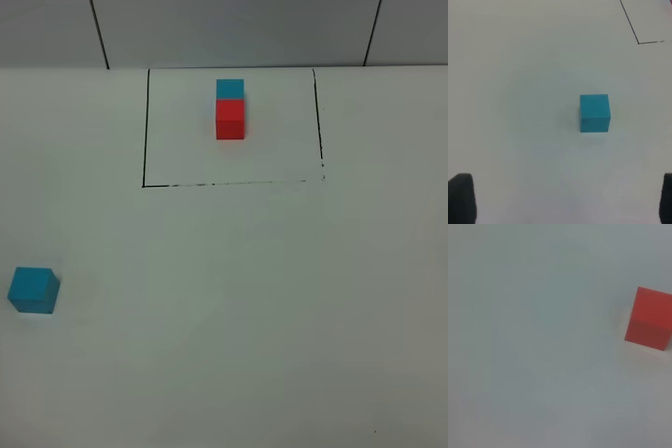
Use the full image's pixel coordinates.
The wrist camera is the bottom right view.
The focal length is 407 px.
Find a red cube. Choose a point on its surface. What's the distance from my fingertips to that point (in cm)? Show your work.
Where the fingertips would meet: pixel (557, 397), depth ≈ 12.0 cm
Red cube: pixel (652, 317), depth ≈ 38.8 cm
Ahead = object depth - fingertip depth = 38.8 - 12.0 = 26.8 cm
Right of the fingertips ≈ 9.5 cm
Down from the fingertips ≈ -1.0 cm
Straight-line distance = √(ahead² + right² + down²) = √(26.8² + 9.5² + (-1.0)²) = 28.5 cm
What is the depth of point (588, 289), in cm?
46.0
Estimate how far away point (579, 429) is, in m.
0.361
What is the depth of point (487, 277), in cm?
46.8
